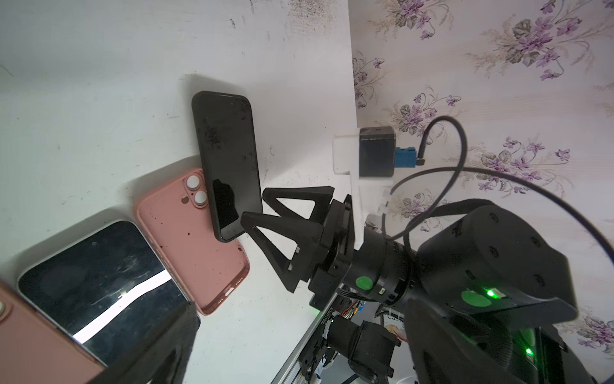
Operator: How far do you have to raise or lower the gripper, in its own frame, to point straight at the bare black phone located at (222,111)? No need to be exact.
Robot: 52 mm up.
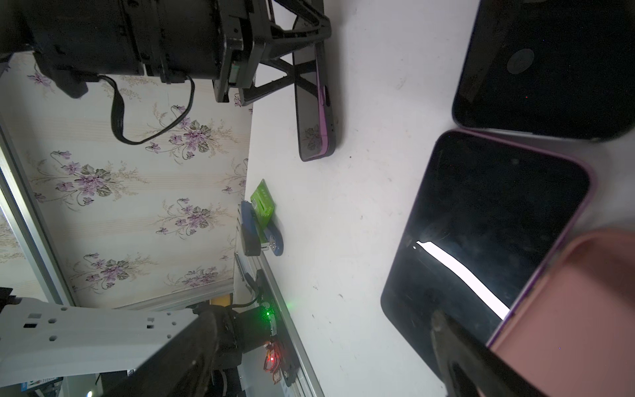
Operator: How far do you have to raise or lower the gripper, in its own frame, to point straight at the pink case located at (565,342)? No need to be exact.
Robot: 16 mm down.
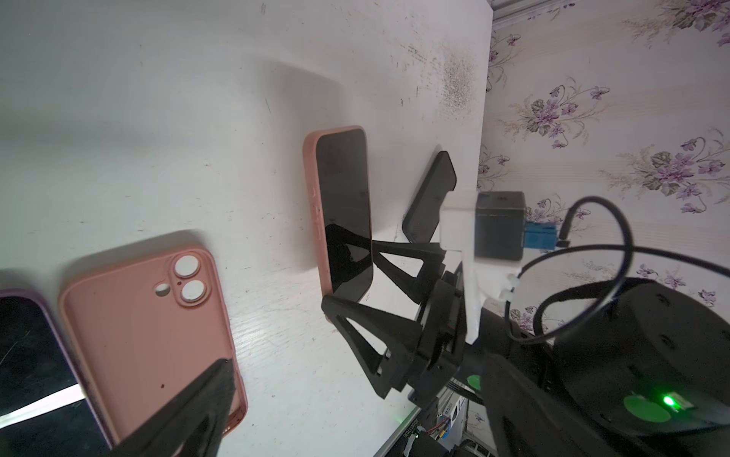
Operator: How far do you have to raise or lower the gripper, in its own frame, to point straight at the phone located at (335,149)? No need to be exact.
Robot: 47 mm up.
